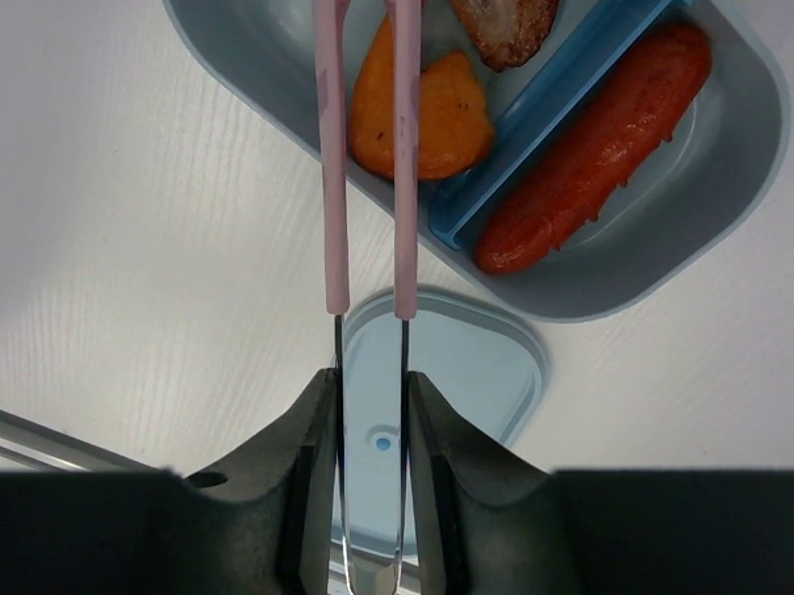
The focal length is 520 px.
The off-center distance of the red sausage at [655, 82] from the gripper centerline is 84 mm to the right.
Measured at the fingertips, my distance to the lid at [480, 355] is 103 mm.
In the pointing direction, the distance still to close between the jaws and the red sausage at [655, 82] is 69 mm.
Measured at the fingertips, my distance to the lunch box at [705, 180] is 133 mm.
